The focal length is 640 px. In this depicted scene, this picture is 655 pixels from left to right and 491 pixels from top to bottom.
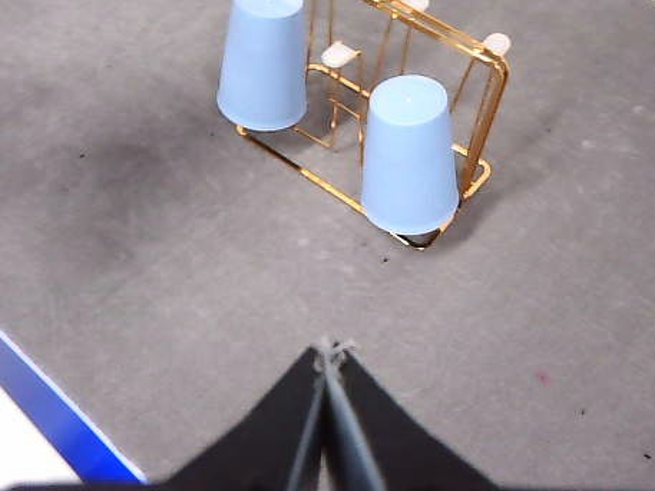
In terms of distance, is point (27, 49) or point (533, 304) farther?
point (27, 49)

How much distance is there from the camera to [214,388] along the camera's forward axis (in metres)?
0.488

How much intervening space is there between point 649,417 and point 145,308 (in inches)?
15.71

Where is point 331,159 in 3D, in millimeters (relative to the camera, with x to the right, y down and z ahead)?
(4, -82, 616)

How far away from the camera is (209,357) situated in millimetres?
501

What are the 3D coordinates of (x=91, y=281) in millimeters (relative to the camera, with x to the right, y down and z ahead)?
(-193, 29, 530)

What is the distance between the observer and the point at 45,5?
71.1cm

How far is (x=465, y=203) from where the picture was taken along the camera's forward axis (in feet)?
1.947

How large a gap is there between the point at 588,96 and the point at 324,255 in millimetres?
343

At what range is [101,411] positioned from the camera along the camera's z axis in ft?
1.552

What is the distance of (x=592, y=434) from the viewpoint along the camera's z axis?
1.584ft

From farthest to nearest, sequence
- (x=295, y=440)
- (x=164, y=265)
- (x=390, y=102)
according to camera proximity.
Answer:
(x=164, y=265) → (x=390, y=102) → (x=295, y=440)

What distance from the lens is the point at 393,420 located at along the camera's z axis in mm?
98

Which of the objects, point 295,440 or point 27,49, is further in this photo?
point 27,49

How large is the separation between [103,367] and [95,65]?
33.5cm

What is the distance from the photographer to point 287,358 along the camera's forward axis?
0.504 m

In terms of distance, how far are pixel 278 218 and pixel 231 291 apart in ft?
0.273

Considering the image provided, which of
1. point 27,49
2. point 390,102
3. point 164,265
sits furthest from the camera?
point 27,49

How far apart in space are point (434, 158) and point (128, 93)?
33.9 centimetres

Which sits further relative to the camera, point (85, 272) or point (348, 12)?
point (348, 12)

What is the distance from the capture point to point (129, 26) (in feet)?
2.298

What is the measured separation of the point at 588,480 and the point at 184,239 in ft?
1.203

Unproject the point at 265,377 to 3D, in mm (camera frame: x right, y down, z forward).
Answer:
(-47, 101, 495)
